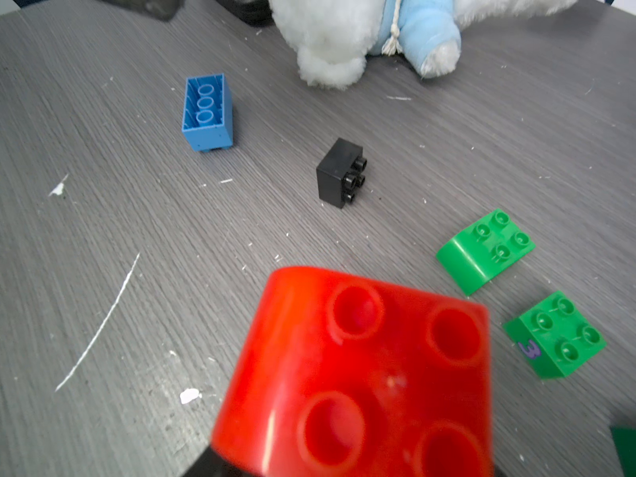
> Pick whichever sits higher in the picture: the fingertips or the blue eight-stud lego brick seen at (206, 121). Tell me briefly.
In the picture, the blue eight-stud lego brick seen at (206, 121) appears higher than the fingertips.
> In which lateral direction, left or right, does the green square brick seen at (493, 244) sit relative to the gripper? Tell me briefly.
Confirmed: right.
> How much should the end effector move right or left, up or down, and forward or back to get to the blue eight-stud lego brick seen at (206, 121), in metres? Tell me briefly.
0.113 m to the left, 0.072 m up and 0.163 m forward, gripper frame.
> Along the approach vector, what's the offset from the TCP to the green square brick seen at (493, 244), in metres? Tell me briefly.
Close to 0.082 m.
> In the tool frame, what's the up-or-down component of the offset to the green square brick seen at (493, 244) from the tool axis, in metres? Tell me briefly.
Offset is 0.014 m up.
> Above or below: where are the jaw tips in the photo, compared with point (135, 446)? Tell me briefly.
In the photo, the jaw tips are above point (135, 446).
